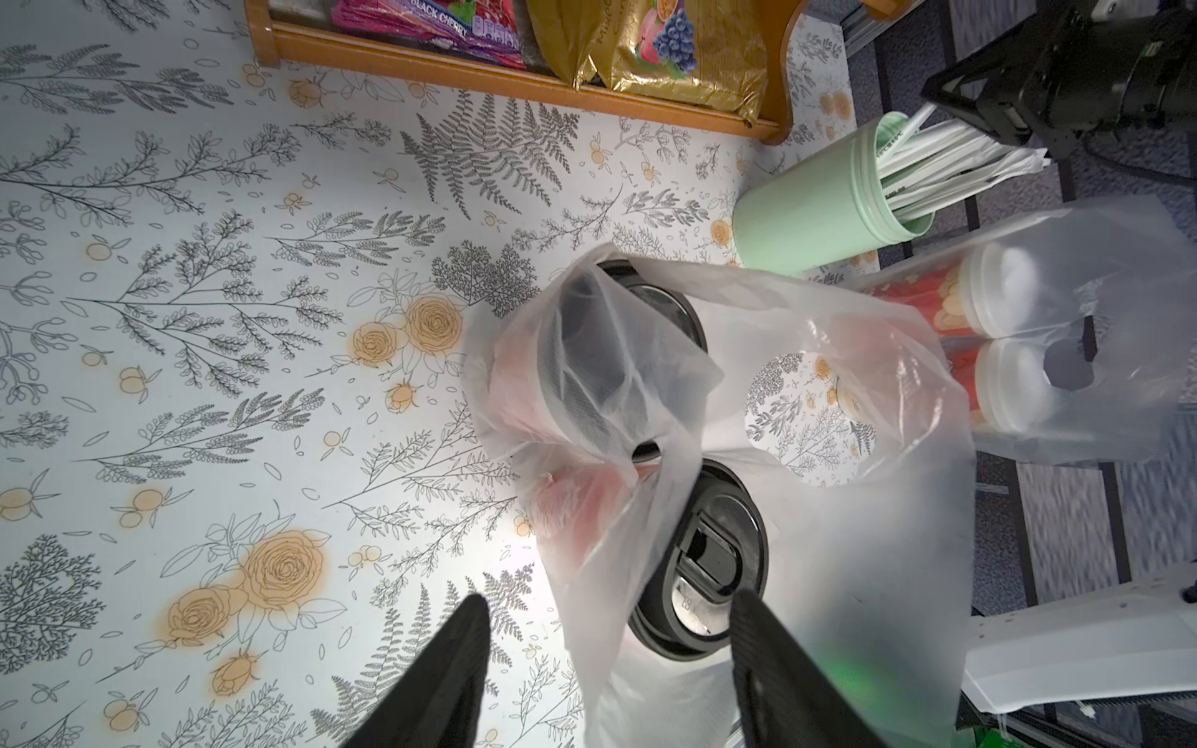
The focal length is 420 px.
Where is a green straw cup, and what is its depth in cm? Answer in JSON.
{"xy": [817, 216], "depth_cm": 39.1}
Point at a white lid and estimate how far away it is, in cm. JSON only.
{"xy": [999, 271], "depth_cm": 40.0}
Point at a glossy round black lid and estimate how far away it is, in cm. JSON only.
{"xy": [717, 556], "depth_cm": 19.5}
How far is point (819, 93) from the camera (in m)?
0.576
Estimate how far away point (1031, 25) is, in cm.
27.4
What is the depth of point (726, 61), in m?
0.396
